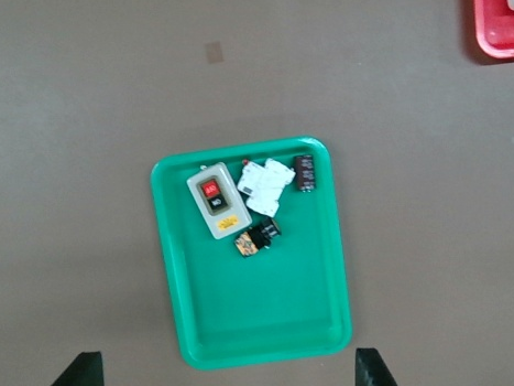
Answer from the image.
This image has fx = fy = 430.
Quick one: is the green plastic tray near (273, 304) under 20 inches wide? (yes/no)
Yes.

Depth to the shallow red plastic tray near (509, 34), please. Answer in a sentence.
It's roughly 24.1 inches from the lens.

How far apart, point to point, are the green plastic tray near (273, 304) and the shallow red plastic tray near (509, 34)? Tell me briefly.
About 20.9 inches.

